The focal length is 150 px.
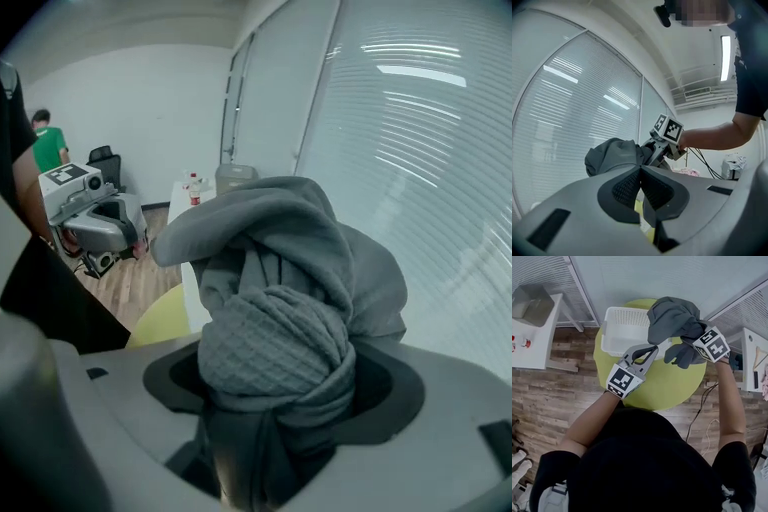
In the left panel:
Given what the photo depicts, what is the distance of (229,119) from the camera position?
1.385m

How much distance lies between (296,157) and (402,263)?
0.597 metres

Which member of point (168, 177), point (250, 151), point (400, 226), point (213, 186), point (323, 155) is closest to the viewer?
point (400, 226)

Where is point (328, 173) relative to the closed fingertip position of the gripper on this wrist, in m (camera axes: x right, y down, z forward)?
(0.258, -0.370, 0.384)

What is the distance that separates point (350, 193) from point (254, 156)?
849 mm

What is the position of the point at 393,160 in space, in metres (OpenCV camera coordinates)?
(0.359, -0.263, 0.265)

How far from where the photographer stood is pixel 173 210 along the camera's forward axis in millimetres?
885

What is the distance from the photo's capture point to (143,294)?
1.283 metres

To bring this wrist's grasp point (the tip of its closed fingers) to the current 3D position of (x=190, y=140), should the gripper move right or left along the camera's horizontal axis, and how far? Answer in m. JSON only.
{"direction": "left", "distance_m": 0.951}

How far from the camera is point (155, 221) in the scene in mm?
2042

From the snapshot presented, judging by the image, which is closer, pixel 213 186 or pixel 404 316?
pixel 404 316

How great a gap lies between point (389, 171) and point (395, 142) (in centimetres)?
8.5

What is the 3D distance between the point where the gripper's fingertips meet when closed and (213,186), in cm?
130.3

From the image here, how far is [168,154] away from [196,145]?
0.415 metres

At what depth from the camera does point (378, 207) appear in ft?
1.133

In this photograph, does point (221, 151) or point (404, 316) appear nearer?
point (404, 316)

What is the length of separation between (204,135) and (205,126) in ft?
0.403

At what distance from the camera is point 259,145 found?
2.994 ft

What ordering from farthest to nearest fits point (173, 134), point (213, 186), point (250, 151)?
point (173, 134) > point (213, 186) > point (250, 151)

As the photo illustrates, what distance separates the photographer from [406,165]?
9.35 inches

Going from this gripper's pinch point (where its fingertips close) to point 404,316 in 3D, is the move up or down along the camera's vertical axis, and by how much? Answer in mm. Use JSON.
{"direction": "down", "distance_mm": 131}

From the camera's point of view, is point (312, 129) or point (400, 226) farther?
point (312, 129)

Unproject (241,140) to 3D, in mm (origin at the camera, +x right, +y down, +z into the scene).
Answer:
(-157, -1019, 1162)

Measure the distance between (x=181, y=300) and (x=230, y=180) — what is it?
64.5 cm

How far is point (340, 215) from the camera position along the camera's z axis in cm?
48.6

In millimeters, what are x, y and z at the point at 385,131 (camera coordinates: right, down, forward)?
(344, -354, 254)

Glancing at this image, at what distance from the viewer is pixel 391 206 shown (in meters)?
0.308
